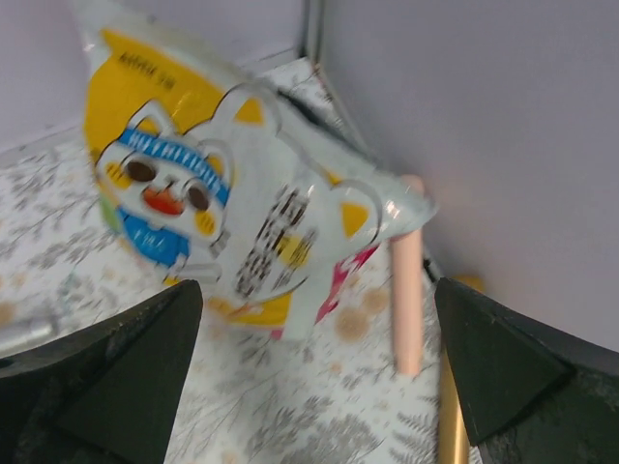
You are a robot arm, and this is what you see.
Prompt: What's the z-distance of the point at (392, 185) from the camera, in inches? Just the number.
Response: 10.1

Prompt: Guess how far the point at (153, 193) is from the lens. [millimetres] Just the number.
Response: 331

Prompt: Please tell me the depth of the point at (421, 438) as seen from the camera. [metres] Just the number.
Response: 0.453

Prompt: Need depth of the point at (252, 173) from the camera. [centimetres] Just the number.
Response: 28.8

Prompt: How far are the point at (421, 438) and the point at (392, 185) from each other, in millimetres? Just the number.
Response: 331

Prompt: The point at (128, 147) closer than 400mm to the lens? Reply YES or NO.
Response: YES.

